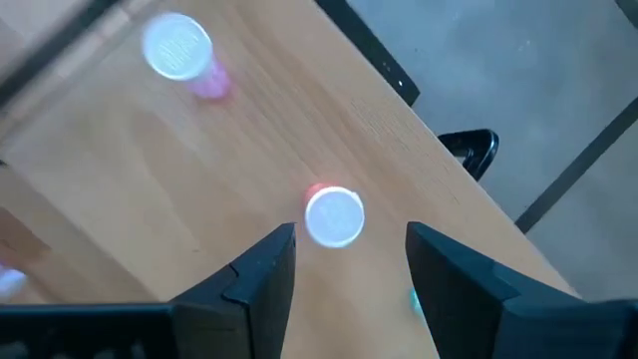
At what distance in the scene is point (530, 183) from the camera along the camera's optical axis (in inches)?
51.04

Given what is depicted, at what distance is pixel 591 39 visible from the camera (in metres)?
1.299

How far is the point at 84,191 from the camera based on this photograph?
0.191 metres

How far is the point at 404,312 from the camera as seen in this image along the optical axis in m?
0.220

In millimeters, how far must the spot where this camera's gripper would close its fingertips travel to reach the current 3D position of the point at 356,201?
39

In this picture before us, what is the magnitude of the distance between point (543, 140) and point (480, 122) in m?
0.286

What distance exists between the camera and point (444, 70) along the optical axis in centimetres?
122.6

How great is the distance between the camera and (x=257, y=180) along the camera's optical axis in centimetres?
20.3

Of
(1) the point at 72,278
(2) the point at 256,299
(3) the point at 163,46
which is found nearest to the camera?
(2) the point at 256,299

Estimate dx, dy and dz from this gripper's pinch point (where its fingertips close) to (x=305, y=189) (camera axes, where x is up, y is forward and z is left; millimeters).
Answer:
(12, 98, 24)

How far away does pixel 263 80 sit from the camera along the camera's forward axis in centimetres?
19.9

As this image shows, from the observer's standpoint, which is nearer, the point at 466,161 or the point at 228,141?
the point at 228,141

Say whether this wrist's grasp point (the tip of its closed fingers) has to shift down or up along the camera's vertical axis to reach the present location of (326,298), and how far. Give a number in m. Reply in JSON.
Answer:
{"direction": "down", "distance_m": 0.059}

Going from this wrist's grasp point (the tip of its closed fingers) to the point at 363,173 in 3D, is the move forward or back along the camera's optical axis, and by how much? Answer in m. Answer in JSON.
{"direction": "forward", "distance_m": 0.101}

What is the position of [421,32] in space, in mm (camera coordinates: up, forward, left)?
(554, 1209, -357)

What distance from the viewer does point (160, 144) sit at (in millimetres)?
195

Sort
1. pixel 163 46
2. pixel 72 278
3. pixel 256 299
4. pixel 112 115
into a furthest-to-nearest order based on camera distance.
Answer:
1. pixel 72 278
2. pixel 112 115
3. pixel 163 46
4. pixel 256 299

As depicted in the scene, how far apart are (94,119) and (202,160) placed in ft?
0.220

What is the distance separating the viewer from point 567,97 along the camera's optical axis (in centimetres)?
130.0

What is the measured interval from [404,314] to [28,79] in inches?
9.85

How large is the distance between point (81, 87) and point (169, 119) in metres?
0.053

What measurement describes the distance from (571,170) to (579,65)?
42.5cm

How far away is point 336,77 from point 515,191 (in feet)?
4.344

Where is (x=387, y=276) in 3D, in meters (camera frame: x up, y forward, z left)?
(-0.065, 0.217, -0.041)

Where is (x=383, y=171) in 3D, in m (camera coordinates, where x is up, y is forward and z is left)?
(0.006, 0.212, -0.037)

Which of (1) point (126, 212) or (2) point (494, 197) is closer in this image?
(1) point (126, 212)

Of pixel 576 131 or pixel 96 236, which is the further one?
pixel 576 131
